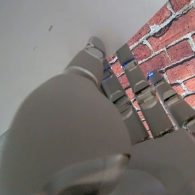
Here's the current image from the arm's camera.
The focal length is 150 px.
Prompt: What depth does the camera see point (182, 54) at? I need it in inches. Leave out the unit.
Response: 18.2

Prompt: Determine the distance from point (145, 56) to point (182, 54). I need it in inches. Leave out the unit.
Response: 5.7

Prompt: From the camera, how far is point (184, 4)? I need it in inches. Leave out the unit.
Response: 14.9

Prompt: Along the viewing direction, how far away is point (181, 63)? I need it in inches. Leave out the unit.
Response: 19.1

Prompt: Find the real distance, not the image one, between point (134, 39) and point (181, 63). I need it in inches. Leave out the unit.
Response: 7.7

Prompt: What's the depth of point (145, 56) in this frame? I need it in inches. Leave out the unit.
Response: 22.3

